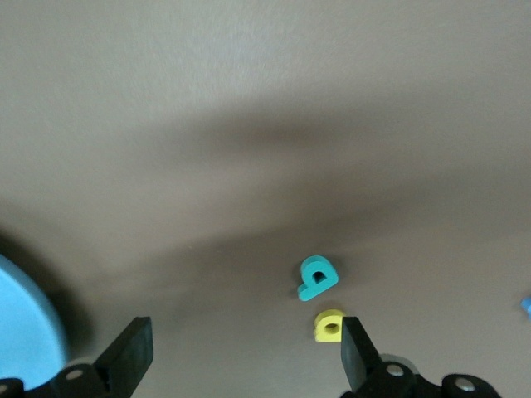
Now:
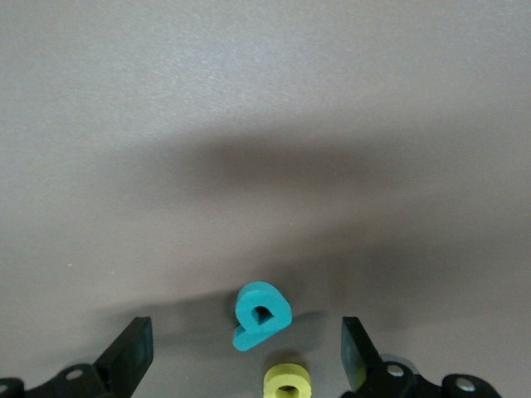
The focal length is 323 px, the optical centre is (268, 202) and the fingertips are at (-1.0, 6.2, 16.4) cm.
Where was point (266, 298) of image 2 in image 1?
[322, 267]
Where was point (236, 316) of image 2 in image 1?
[302, 277]
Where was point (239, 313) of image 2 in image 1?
[303, 276]
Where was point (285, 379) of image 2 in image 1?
[331, 319]
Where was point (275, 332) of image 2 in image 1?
[327, 287]
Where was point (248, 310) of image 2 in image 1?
[310, 274]
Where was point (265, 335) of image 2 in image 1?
[320, 290]
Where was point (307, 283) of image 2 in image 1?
[347, 251]
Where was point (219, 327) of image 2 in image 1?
[287, 285]
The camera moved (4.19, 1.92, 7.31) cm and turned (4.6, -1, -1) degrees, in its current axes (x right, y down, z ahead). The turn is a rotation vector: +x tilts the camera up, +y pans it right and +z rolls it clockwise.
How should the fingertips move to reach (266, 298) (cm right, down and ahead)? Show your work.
In image 1: (322, 267)
Lens distortion: small
Corrected for the turn = (322, 267) rotated by (-4.6, 1, 1) degrees = (328, 296)
Shift in x = 328 - 266 = 62 px
Pixels from centre = 328 - 268 = 60 px
Depth = (focal length · move right - pixels from centre · move ahead) / shift = (323 · 4.19 - 60 · 7.31) / 62 = (1353.37 - 438.6) / 62 = 914.77 / 62 = 14.8 cm
Right of the camera = (x - centre x) · depth / focal length = (266 - 268) · 14.8 / 323 = -0.1 cm
Down from the camera = (y - centre y) · depth / focal length = (298 - 202) · 14.8 / 323 = 4.4 cm
From the fingertips = (right, down, depth) - fingertips = (-0.1, 4.4, 14.8) - (-1.0, 6.2, 16.4) = (0.9, -1.8, -1.6) cm
Between the fingers? no
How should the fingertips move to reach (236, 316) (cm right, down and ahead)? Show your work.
In image 1: (302, 277)
Lens distortion: small
Corrected for the turn = (302, 277) rotated by (-4.6, 1, 1) degrees = (307, 306)
Shift in x = 307 - 236 = 71 px
Pixels from centre = 307 - 268 = 39 px
Depth = (focal length · move right - pixels from centre · move ahead) / shift = (323 · 4.19 - 39 · 7.31) / 71 = (1353.37 - 285.09) / 71 = 1068.28 / 71 = 15.0 cm
Right of the camera = (x - centre x) · depth / focal length = (236 - 268) · 15.0 / 323 = -1.5 cm
Down from the camera = (y - centre y) · depth / focal length = (316 - 202) · 15.0 / 323 = 5.3 cm
From the fingertips = (right, down, depth) - fingertips = (-1.5, 5.3, 15.0) - (-1.0, 6.2, 16.4) = (-0.5, -0.9, -1.4) cm
Between the fingers? maybe
